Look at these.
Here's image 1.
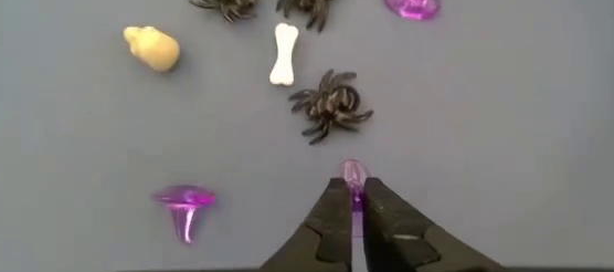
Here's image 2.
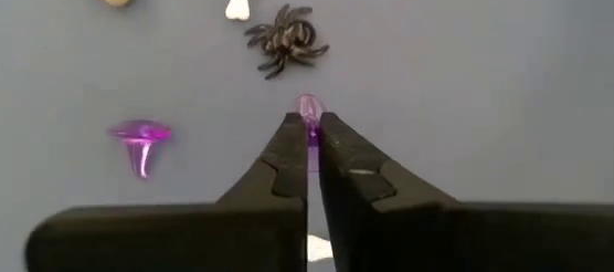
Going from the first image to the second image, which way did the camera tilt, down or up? Down
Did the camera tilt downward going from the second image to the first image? No
